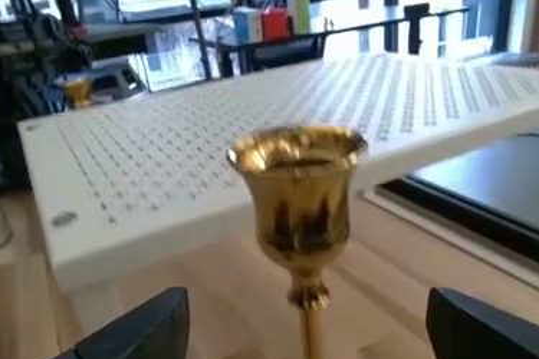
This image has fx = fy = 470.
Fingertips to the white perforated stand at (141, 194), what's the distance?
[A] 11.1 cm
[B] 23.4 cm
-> A
